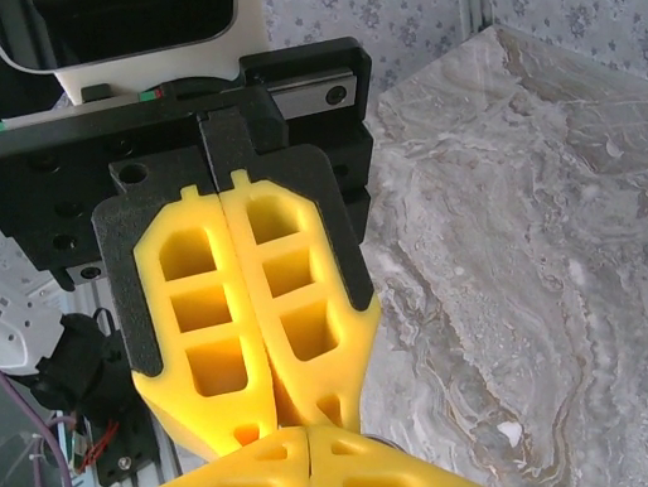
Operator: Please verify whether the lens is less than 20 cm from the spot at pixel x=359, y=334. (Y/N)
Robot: Y
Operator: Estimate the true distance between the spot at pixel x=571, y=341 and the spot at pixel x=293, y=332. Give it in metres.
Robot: 0.435 m
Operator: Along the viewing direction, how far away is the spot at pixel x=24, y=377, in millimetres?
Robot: 457 mm
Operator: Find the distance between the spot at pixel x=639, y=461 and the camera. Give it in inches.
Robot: 15.1 in
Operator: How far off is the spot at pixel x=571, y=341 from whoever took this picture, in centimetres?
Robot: 45.9 cm
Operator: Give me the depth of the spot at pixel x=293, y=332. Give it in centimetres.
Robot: 10.0 cm
